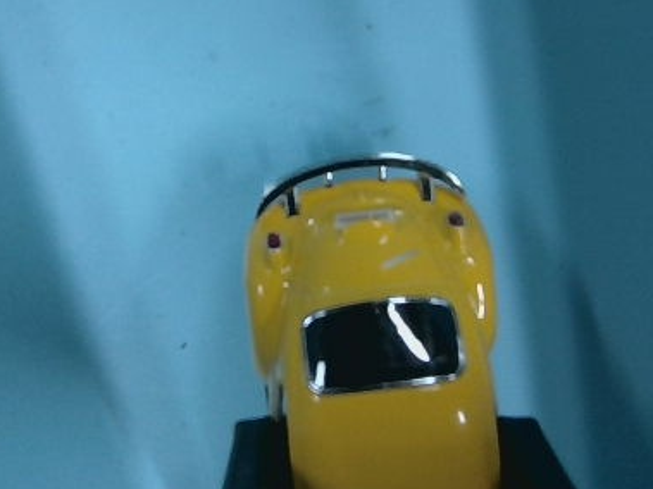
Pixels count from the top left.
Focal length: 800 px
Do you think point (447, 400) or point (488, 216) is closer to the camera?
Point (447, 400).
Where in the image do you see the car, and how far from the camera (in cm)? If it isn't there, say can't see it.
(374, 400), 13.7cm
